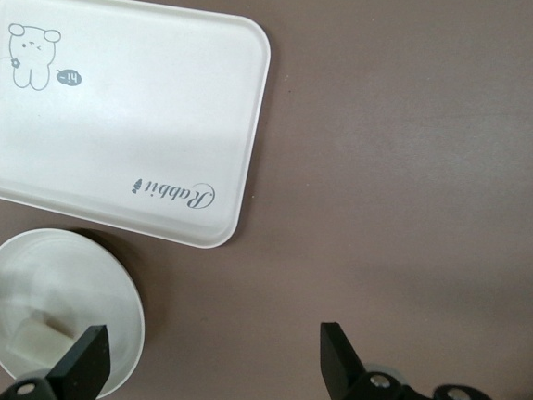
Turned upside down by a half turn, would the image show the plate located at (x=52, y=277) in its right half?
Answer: Yes.
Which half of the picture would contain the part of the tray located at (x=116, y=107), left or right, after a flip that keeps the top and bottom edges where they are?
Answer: Right.
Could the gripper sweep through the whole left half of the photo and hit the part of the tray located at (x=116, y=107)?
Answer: Yes.
